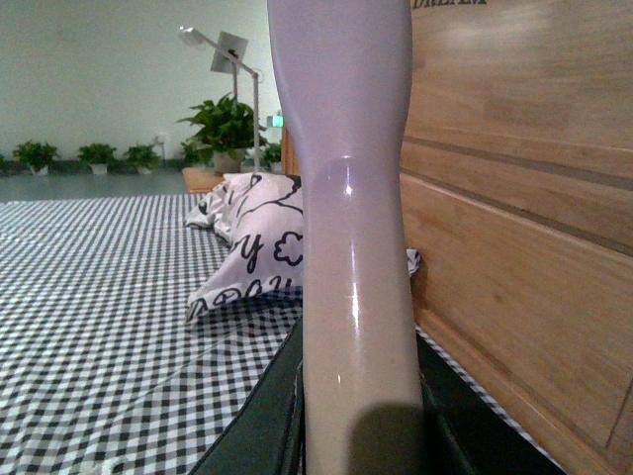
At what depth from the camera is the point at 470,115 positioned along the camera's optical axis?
1.886 ft

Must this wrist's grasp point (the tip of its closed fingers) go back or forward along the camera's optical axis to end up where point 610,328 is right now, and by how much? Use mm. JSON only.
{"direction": "forward", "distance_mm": 305}

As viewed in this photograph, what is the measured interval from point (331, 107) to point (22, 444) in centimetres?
52.0

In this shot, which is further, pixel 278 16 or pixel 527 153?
pixel 527 153

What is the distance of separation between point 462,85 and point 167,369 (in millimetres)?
595

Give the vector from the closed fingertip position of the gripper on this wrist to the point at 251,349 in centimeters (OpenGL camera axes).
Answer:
(-10.8, -14.3, -50.7)

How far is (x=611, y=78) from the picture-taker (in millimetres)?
390

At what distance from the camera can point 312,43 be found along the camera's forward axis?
0.104 meters

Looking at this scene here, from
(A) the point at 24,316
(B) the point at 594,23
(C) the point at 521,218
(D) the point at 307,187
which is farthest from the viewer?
(A) the point at 24,316

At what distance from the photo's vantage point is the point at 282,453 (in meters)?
0.061

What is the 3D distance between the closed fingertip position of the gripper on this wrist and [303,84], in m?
0.065

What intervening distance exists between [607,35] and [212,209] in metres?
0.832

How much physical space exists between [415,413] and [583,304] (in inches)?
17.93

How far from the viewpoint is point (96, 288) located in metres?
0.759

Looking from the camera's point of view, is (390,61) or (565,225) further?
(565,225)

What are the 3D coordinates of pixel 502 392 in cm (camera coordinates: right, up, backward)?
(26.3, -21.2, -55.3)

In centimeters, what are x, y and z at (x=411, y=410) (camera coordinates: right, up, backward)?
(1.7, -3.1, -7.2)

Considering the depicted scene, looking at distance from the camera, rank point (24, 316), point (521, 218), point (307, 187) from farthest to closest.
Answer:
point (24, 316) > point (521, 218) > point (307, 187)

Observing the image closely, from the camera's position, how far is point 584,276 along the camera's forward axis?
0.428 metres

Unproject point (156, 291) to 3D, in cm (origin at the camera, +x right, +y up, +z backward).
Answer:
(-30.9, -9.5, -75.9)

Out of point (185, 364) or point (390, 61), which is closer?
point (390, 61)

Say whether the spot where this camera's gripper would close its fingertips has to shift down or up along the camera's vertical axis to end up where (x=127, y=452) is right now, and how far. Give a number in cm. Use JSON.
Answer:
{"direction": "down", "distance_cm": 20.6}

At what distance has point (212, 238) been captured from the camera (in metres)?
1.006

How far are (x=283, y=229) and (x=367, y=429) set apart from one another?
63.8 cm

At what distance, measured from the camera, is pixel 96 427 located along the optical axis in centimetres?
44.9

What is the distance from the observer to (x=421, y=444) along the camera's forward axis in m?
0.071

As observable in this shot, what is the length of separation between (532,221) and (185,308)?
0.572 meters
